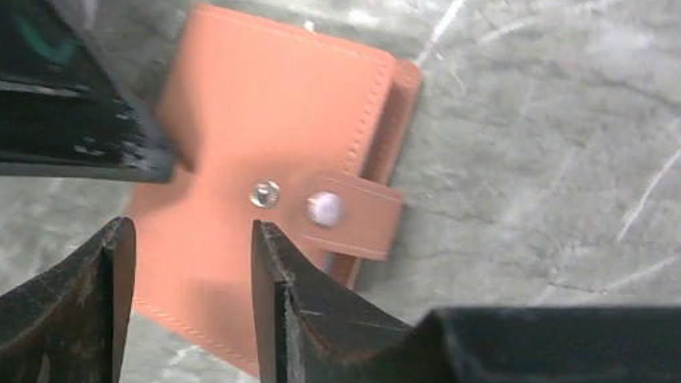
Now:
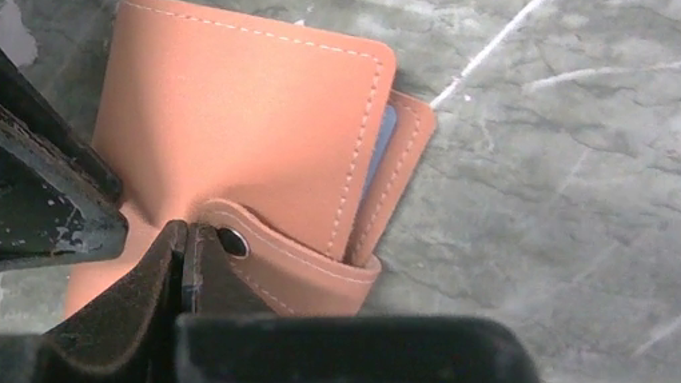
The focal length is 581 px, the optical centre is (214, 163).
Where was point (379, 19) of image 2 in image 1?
[367, 11]
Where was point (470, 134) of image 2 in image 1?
[447, 82]
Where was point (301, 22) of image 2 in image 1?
[311, 23]
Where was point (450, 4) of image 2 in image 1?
out of view
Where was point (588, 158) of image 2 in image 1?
[536, 85]
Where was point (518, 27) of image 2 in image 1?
[464, 2]
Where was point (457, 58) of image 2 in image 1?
[426, 29]
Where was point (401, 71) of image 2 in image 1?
[390, 47]
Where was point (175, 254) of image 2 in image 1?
on the gripper
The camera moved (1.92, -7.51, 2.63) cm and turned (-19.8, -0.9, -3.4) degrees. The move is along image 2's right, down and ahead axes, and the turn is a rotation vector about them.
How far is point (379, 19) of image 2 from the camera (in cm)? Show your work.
Same point in image 1: (367, 11)
Lens distortion: small
Without the rotation = (367, 11) rotated by (19.8, 0.9, 3.4) degrees = (421, -225)
Disparity in y = -225 - 19 = -244 px
Pixels from centre = -225 - 163 = -388 px
Depth = (focal length * move down - pixels from centre * move ahead) / disparity = (581 * (-7.51) - (-388) * 2.63) / (-244) = (-4363.31 - (-1020.44)) / (-244) = -3342.87 / (-244) = 13.7 cm
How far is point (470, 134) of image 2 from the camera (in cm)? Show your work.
Same point in image 1: (447, 82)
Lens distortion: small
Without the rotation = (447, 82) rotated by (19.8, 0.9, 3.4) degrees = (497, -127)
Disparity in y = -127 - 134 = -261 px
Pixels from centre = -127 - 163 = -290 px
Depth = (focal length * move down - pixels from centre * move ahead) / disparity = (581 * (-7.51) - (-290) * 2.63) / (-261) = (-4363.31 - (-762.7)) / (-261) = -3600.61 / (-261) = 13.8 cm
